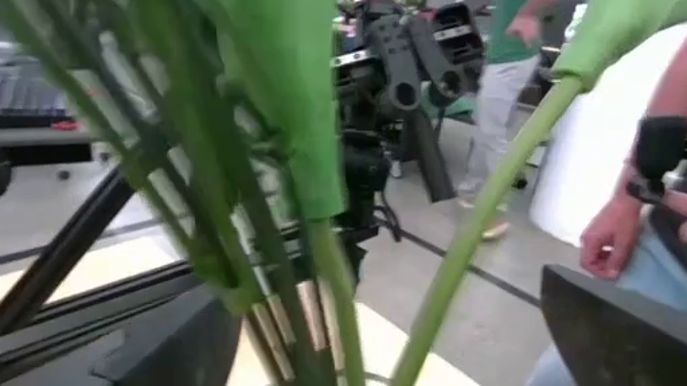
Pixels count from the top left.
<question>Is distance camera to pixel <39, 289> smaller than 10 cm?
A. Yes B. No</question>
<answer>B.</answer>
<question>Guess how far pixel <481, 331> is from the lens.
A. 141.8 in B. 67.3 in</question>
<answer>B.</answer>
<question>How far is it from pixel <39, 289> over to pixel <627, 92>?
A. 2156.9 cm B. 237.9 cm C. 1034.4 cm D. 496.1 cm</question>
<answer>B.</answer>
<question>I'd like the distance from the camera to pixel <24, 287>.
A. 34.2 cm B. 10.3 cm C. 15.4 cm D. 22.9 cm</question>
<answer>A.</answer>
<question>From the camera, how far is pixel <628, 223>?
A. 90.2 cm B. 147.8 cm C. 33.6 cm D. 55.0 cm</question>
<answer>D.</answer>
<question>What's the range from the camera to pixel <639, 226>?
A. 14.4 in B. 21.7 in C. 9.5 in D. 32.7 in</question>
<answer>B.</answer>
